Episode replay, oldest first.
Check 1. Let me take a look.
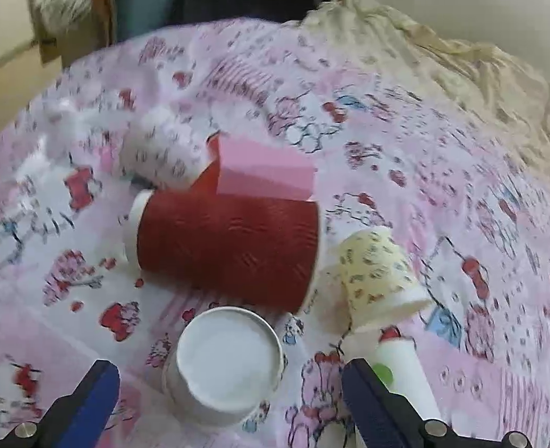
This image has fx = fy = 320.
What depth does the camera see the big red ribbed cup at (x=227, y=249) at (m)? 0.197
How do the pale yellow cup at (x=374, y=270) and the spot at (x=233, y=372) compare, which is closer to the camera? spot at (x=233, y=372)
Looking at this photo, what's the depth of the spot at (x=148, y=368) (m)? 0.192
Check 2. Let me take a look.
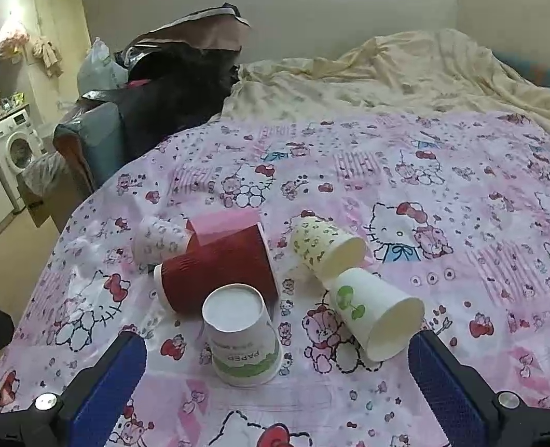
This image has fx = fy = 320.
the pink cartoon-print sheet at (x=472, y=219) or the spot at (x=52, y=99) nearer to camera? pink cartoon-print sheet at (x=472, y=219)
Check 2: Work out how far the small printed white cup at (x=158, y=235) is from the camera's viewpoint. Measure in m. 0.391
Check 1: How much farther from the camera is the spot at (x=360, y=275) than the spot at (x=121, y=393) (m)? 0.061
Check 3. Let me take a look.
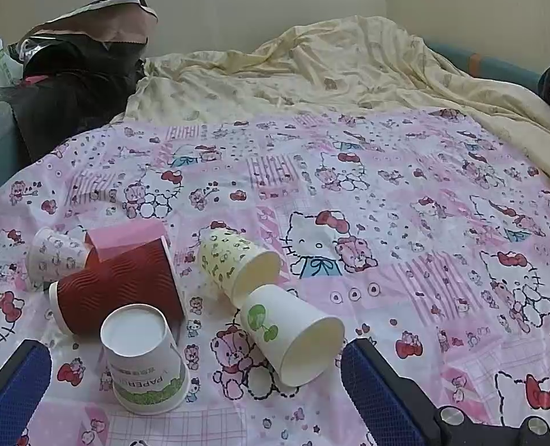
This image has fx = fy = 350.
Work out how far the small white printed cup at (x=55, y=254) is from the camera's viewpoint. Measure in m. 0.343
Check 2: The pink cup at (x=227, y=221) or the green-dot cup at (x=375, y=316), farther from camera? pink cup
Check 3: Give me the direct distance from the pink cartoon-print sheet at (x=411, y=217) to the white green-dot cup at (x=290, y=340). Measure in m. 0.311
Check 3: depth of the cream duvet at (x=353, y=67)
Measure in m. 1.315
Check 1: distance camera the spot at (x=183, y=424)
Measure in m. 0.176
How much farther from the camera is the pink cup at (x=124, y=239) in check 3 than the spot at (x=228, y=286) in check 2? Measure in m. 0.113
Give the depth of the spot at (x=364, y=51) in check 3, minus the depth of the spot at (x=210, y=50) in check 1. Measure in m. 0.917
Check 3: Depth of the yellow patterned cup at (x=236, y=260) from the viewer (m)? 0.344
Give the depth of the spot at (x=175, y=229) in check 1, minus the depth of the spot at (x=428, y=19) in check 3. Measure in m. -1.110
